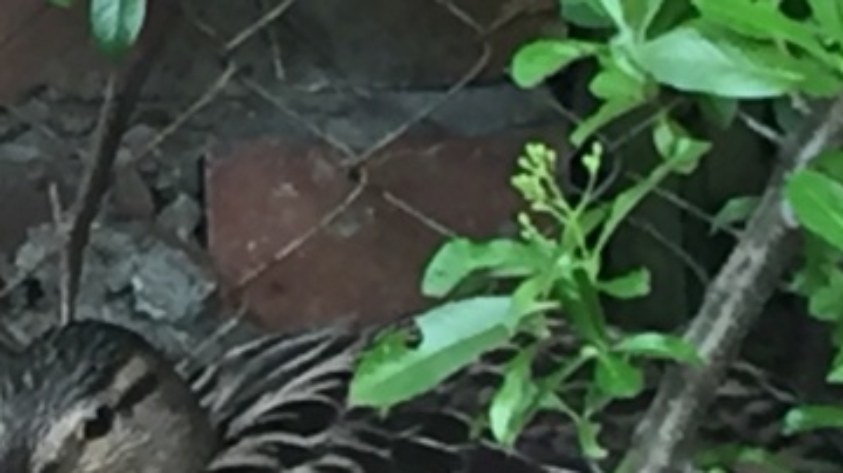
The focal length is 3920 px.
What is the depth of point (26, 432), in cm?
122.2
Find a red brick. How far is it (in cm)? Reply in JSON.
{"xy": [347, 223], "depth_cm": 132.9}
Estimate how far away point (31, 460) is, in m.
1.22
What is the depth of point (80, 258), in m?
1.28
